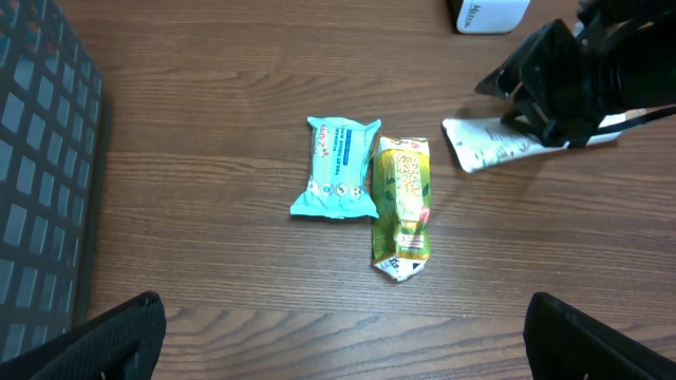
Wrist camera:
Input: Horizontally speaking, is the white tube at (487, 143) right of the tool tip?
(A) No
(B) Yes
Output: (B)
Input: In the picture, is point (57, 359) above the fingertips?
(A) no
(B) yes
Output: (A)
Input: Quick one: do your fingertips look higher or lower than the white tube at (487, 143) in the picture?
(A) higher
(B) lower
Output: (B)
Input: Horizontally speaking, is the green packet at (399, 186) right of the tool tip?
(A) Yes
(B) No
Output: (A)
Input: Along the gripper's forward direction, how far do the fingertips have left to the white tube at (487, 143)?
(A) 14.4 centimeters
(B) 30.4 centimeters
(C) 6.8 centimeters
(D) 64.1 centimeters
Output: (B)
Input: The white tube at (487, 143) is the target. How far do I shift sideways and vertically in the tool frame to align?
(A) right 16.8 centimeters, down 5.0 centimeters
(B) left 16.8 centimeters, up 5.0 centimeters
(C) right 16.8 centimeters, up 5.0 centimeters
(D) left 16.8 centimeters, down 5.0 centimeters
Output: (A)
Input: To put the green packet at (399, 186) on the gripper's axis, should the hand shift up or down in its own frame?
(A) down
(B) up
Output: (A)
